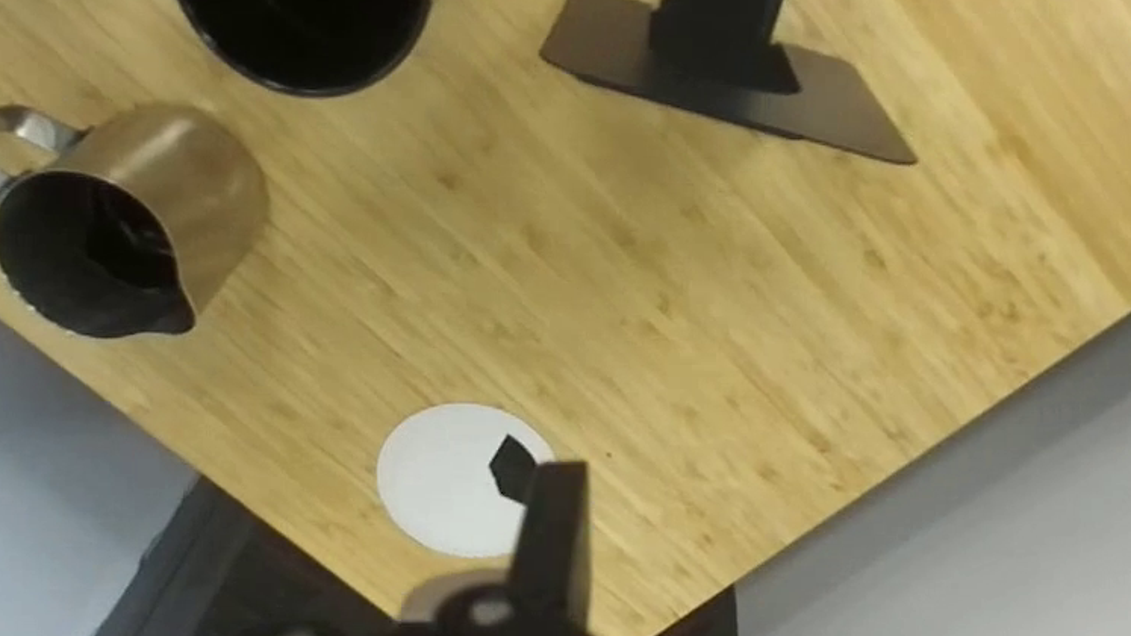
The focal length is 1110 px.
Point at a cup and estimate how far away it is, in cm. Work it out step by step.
Position in the image: (82, 233)
Opposite edges: (102, 123), (102, 336)
Span in the image = 336 − 123 = 213 px
Physical span ≈ 8.6 cm
Distance = focal length × physical span ÷ span in the image = 1110 × 8.6 ÷ 213 = 44.8 cm
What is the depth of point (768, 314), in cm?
51.8
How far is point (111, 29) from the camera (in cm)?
46.8
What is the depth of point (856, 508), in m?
0.711
